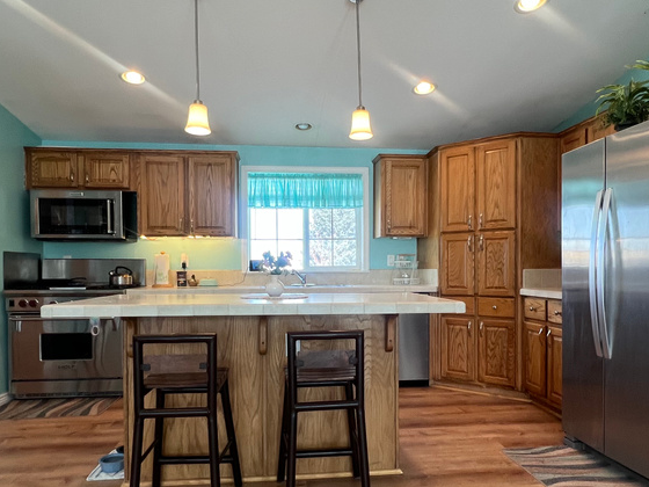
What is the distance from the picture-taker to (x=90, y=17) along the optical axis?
10.3 feet

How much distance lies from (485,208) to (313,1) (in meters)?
2.28

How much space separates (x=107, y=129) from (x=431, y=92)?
299 centimetres

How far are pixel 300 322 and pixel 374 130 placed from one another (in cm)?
267

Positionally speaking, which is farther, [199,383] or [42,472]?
[42,472]

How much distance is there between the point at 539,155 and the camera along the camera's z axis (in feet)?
13.8

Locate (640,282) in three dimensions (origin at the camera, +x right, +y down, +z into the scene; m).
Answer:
(1.52, 0.19, 2.26)

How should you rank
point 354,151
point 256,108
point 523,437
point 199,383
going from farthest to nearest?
point 354,151, point 256,108, point 523,437, point 199,383

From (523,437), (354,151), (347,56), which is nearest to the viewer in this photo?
(523,437)

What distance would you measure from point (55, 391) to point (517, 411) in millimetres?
3863

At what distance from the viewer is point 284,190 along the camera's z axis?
5099 mm

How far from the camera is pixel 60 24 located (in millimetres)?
3213

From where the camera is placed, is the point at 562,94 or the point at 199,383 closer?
the point at 199,383

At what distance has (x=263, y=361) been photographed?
246 cm

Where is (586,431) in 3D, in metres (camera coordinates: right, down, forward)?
(1.51, 1.09, 2.63)

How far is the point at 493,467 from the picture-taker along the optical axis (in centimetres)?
254

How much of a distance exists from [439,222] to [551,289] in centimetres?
123

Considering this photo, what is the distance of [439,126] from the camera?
4.59 metres

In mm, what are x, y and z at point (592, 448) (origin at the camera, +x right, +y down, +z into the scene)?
(1534, 1174, 2614)

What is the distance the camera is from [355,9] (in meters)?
3.08

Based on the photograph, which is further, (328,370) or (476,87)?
(476,87)

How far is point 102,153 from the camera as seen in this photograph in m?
4.69

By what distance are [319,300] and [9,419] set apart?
289cm
